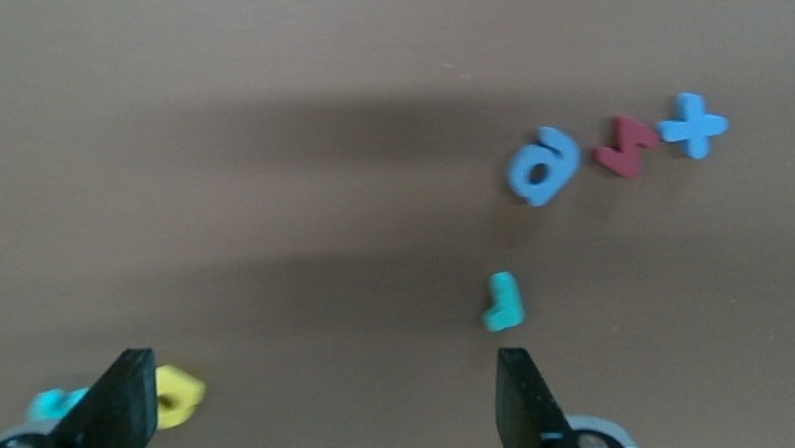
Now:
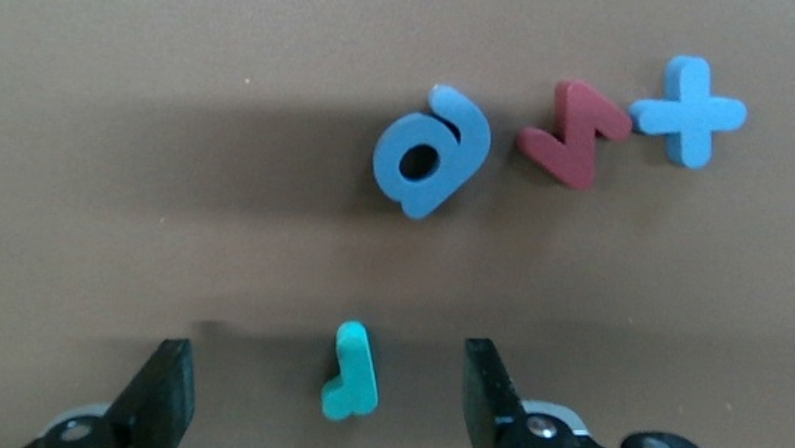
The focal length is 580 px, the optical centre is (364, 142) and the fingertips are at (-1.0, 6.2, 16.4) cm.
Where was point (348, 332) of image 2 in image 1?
[499, 278]
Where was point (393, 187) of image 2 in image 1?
[522, 190]
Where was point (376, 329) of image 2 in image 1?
[519, 274]
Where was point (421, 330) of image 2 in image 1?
[544, 273]
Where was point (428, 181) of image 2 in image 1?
[543, 184]
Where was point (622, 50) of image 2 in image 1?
[649, 92]
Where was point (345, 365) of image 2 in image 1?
[499, 298]
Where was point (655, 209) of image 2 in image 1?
[678, 186]
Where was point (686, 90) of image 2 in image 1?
[690, 113]
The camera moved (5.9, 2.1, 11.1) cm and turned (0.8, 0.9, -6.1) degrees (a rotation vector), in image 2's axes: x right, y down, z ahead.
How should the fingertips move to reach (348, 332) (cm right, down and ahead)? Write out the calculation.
Match in image 1: (499, 278)
Lens distortion: small
With the camera's turn undone = (499, 278) rotated by (-0.8, -0.9, 6.1) degrees = (474, 299)
Disparity in x = 474 - 348 = 126 px
Pixels from centre = 474 - 364 = 110 px
Depth = (focal length · move right - pixels from centre · move ahead) / disparity = (580 · 5.9 - 110 · 11.1) / 126 = (3422 - 1221) / 126 = 2201 / 126 = 17.5 cm
Right of the camera = (x - centre x) · depth / focal length = (348 - 364) · 17.5 / 580 = -0.5 cm
Down from the camera = (y - centre y) · depth / focal length = (332 - 142) · 17.5 / 580 = 5.7 cm
From the fingertips = (right, down, depth) - fingertips = (-0.5, 5.7, 17.5) - (-1.0, 6.2, 16.4) = (0.5, -0.5, 1.1) cm
Would closing now pinch that exact spot? maybe
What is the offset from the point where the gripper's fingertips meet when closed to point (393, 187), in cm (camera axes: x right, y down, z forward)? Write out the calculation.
Match in image 1: (522, 190)
Lens distortion: small
With the camera's turn undone = (522, 190) rotated by (-0.8, -0.9, 6.1) degrees = (506, 214)
Disparity in x = 506 - 393 = 113 px
Pixels from centre = 506 - 364 = 142 px
Depth = (focal length · move right - pixels from centre · move ahead) / disparity = (580 · 5.9 - 142 · 11.1) / 113 = (3422 - 1576.2) / 113 = 1845.8 / 113 = 16.3 cm
Right of the camera = (x - centre x) · depth / focal length = (393 - 364) · 16.3 / 580 = 0.8 cm
Down from the camera = (y - centre y) · depth / focal length = (187 - 142) · 16.3 / 580 = 1.3 cm
From the fingertips = (right, down, depth) - fingertips = (0.8, 1.3, 16.3) - (-1.0, 6.2, 16.4) = (1.8, -4.9, -0.1) cm
Would closing now pinch that exact spot? no
